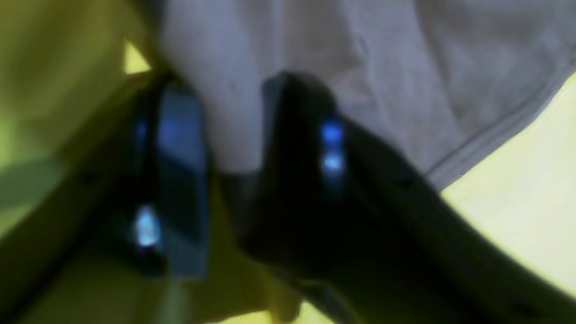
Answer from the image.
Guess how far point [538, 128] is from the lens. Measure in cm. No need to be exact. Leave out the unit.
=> 17
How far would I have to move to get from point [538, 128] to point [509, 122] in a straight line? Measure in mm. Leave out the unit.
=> 37
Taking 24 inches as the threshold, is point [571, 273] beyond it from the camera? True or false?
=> False
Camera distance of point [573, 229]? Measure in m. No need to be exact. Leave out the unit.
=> 0.23
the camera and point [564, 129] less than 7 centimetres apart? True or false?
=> False
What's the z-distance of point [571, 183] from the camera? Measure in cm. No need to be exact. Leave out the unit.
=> 20
